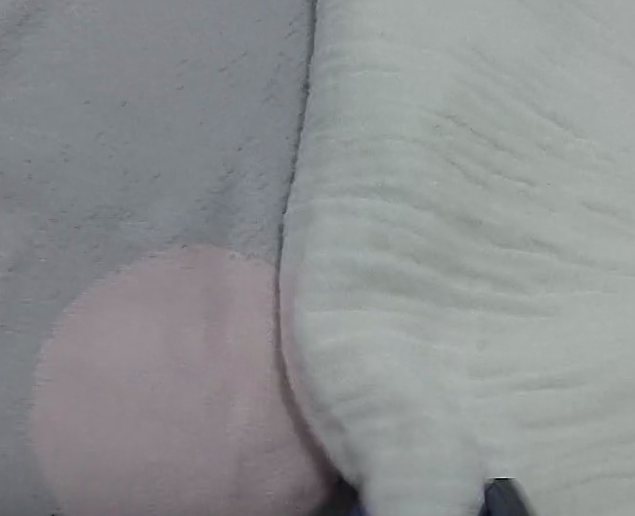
Give me the depth of point <85, 226>. Estimated at 14.1 cm.
i need the depth for the cloth at <607, 181>
Not visible? Then just say missing. 18.2 cm from the camera.
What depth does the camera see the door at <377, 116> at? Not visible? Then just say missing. missing
